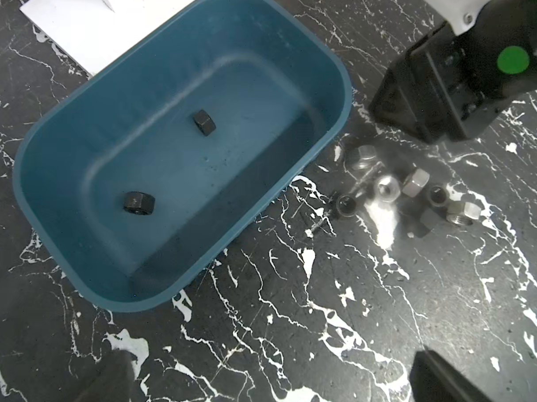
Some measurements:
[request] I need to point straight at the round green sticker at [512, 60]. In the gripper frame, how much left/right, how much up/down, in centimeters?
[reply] To line the gripper up with the round green sticker at [512, 60] in its own frame, it should move 14.3 cm right and 7.6 cm up.
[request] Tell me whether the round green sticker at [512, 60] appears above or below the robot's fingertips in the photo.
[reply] The round green sticker at [512, 60] appears above the robot's fingertips in the photo.
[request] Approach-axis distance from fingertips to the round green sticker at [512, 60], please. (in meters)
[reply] That'd be 0.131 m.
